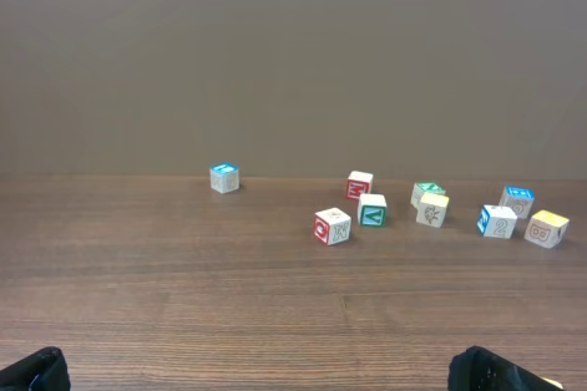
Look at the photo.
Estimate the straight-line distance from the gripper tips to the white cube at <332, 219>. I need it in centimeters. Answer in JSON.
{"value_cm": 36.4}
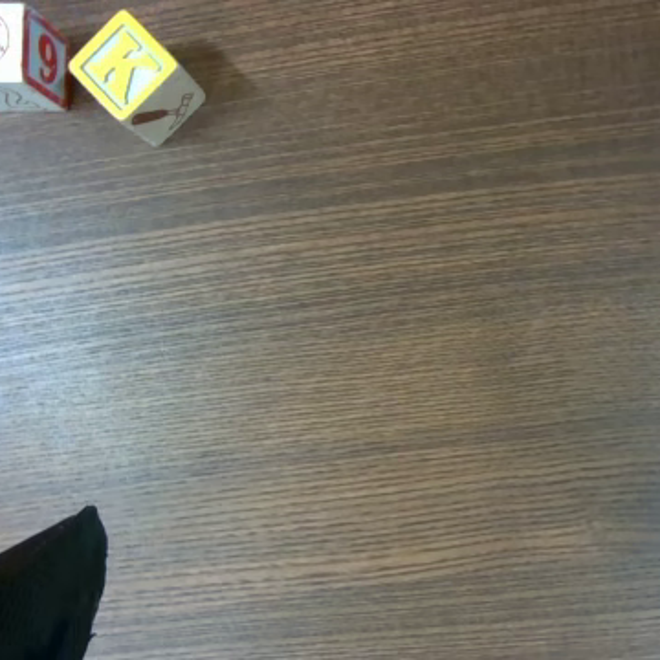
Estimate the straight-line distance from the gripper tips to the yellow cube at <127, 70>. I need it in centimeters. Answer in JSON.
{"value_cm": 19.7}
